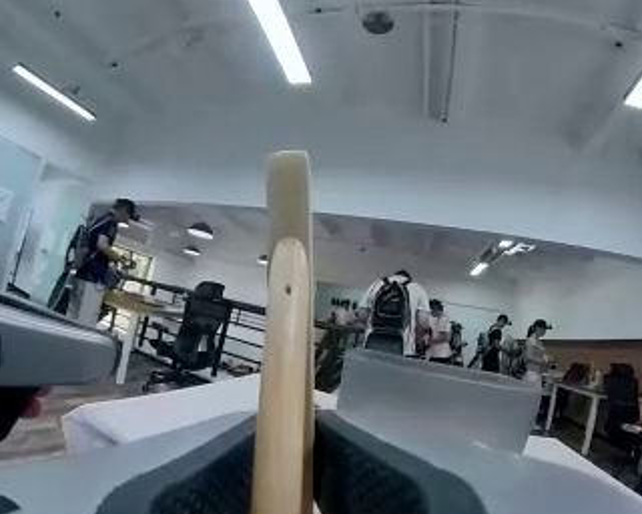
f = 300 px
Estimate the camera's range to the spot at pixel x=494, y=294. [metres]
5.695 metres

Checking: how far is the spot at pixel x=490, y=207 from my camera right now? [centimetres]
319.5 centimetres

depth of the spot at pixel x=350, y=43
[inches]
116.7 inches

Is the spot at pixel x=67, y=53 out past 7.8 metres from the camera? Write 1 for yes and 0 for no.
0

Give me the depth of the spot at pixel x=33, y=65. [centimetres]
328.6 centimetres

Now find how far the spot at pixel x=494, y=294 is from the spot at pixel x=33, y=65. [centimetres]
946.1 centimetres

